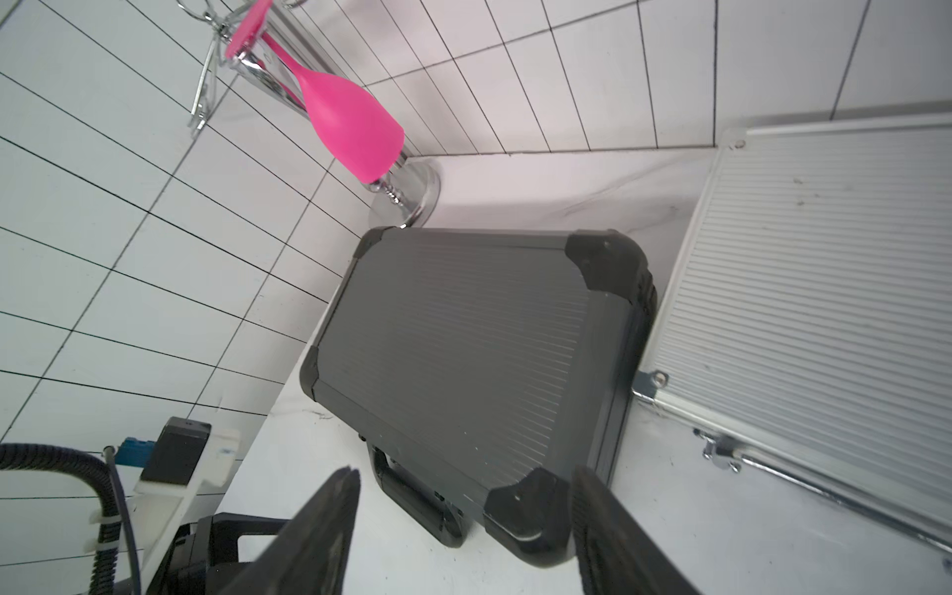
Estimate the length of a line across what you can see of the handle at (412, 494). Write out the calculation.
Real size ≈ 12.2 cm
Opposite edges: (371, 459), (464, 539)
Size in pixels = √((464 - 371)² + (539 - 459)²) = 123 px
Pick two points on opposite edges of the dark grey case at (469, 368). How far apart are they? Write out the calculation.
Real size ≈ 26.4 cm
Opposite edges: (427, 529), (506, 232)
Size in pixels = √((506 - 427)² + (529 - 232)²) = 307 px
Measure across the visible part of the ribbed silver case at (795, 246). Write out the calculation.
Real size ≈ 21.2 cm
Opposite edges: (795, 126), (795, 467)
Size in pixels = 467 - 126 = 341 px
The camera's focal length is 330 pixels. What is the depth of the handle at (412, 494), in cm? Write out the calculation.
Distance from the camera = focal length · real size / size in pixels = 330 · 12.2 / 123 = 32.7 cm
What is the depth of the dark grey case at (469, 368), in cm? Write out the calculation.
Distance from the camera = focal length · real size / size in pixels = 330 · 26.4 / 307 = 28.4 cm
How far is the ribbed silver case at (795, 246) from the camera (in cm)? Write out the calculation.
Distance from the camera = focal length · real size / size in pixels = 330 · 21.2 / 341 = 20.5 cm
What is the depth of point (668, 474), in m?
0.245
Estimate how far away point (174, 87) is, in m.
0.433
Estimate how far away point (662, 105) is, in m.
0.327
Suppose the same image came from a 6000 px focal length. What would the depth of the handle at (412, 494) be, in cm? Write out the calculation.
Distance from the camera = focal length · real size / size in pixels = 6000 · 12.2 / 123 = 595.1 cm
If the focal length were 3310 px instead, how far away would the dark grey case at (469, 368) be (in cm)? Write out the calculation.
Distance from the camera = focal length · real size / size in pixels = 3310 · 26.4 / 307 = 284.6 cm
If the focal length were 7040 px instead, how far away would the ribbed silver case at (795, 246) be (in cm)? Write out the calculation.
Distance from the camera = focal length · real size / size in pixels = 7040 · 21.2 / 341 = 437.7 cm
